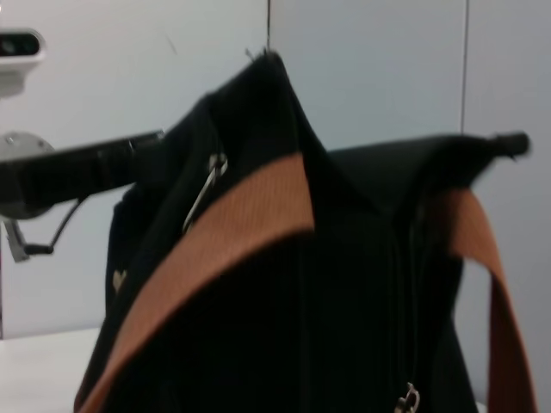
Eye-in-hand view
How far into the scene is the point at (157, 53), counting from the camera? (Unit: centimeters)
80.2 centimeters.
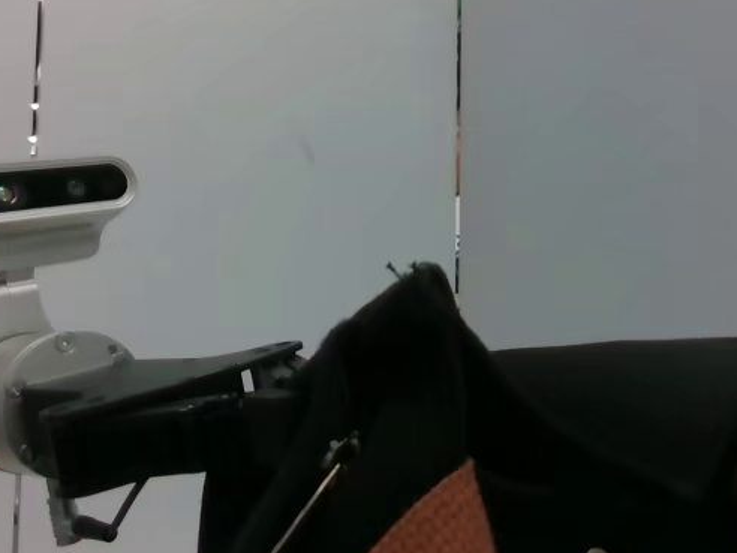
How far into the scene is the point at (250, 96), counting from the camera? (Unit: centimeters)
85.8 centimeters.
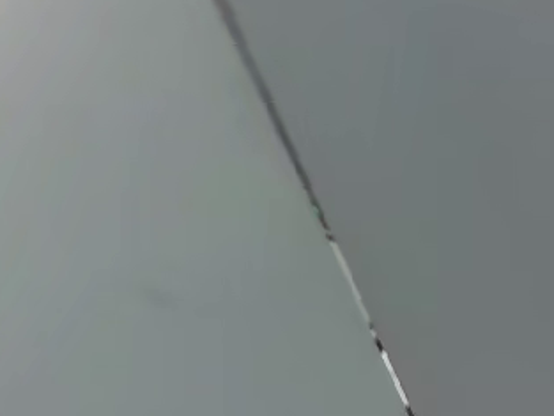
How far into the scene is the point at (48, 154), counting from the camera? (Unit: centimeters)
88.8 centimeters.
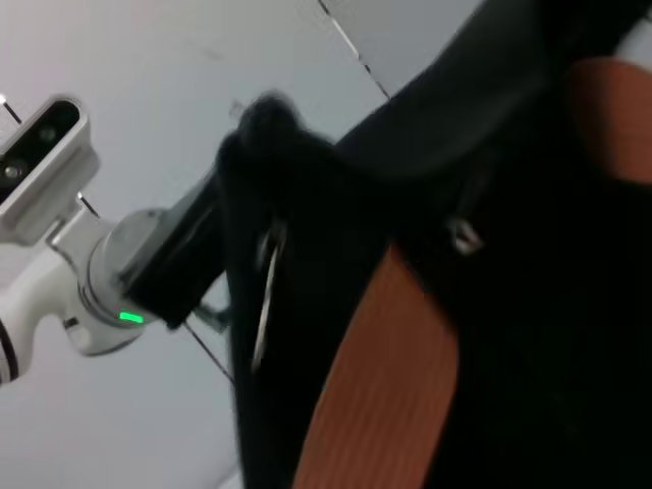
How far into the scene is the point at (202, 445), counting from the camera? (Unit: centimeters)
77.3 centimeters.
